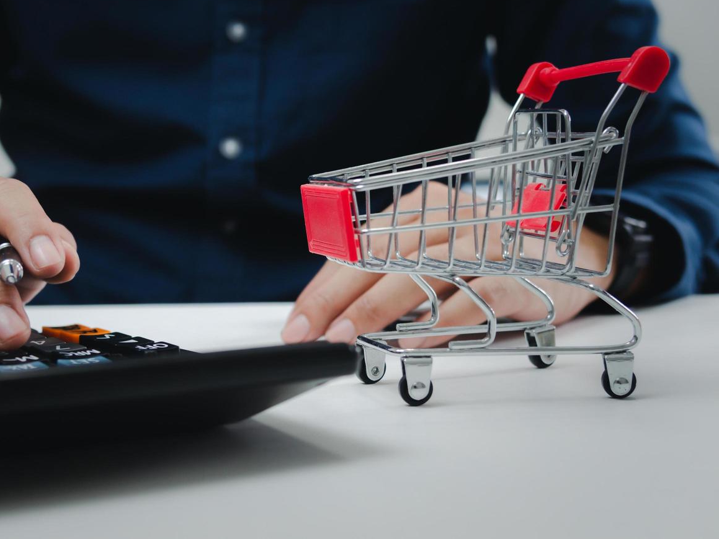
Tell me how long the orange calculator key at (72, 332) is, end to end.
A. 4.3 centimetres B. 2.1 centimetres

B.

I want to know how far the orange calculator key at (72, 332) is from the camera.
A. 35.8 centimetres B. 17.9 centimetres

A.

